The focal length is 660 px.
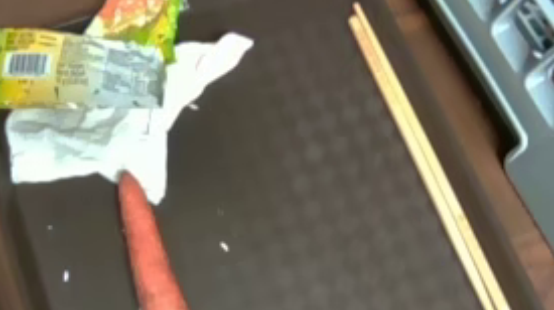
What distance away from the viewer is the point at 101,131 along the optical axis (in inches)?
16.17

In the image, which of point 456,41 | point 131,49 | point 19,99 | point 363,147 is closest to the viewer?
point 19,99

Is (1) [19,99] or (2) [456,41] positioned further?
(2) [456,41]

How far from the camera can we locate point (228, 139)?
0.444 meters

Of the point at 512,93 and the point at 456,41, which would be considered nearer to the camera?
the point at 512,93

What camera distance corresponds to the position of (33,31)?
41.3 centimetres

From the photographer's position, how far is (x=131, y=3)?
433mm

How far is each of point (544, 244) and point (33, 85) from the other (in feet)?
1.151

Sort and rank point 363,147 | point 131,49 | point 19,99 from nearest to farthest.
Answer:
point 19,99, point 131,49, point 363,147

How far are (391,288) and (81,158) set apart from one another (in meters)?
0.214

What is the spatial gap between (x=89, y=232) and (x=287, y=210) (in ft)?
0.422

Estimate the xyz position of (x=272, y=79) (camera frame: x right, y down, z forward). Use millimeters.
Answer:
(-5, -52, 466)

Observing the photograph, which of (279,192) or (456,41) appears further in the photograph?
(456,41)

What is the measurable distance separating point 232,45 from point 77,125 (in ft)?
0.387

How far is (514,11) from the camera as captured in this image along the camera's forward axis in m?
0.433

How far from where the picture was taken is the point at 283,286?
0.417 m

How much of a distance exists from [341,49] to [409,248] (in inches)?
5.80

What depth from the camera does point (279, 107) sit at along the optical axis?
0.459 metres

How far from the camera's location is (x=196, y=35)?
46.6cm

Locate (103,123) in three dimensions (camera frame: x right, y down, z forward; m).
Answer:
(-0.112, -0.020, 0.410)

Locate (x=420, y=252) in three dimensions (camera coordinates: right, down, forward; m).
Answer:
(0.089, 0.063, 0.443)

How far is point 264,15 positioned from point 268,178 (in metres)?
0.124

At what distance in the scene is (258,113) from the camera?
0.455 meters
